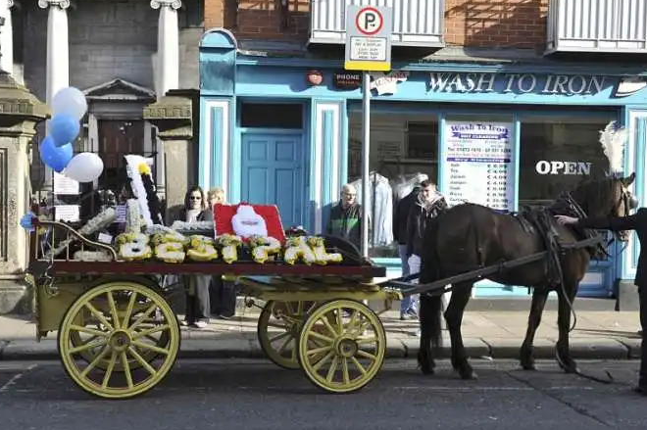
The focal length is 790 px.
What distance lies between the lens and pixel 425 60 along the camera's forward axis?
1134cm

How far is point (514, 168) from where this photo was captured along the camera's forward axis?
38.9ft

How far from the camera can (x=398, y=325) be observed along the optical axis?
9.96 metres

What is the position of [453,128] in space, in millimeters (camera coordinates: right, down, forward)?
(1929, -1281, 11744)

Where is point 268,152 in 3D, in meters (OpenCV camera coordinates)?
(-0.82, -0.93, 11.74)

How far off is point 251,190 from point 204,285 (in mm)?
2808

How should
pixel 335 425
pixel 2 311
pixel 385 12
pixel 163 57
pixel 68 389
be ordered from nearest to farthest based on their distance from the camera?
pixel 335 425, pixel 68 389, pixel 385 12, pixel 2 311, pixel 163 57

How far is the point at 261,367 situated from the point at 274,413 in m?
1.88

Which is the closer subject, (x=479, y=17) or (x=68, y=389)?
(x=68, y=389)

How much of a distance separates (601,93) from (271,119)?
16.0 ft

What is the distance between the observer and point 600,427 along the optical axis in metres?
5.71

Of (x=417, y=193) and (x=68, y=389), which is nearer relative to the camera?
(x=68, y=389)

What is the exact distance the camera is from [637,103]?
38.1ft

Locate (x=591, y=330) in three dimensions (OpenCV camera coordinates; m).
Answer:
(3.35, 1.45, 9.91)

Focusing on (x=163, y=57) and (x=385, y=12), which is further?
(x=163, y=57)

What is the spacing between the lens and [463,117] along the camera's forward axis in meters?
11.7

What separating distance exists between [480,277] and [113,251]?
323 centimetres

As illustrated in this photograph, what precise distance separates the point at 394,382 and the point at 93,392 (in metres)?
2.61

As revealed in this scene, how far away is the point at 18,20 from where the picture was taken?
27.0m

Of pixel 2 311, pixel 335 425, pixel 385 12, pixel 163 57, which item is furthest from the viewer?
pixel 163 57

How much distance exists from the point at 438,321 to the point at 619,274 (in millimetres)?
5412

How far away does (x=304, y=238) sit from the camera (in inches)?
270

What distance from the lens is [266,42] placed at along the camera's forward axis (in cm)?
1135
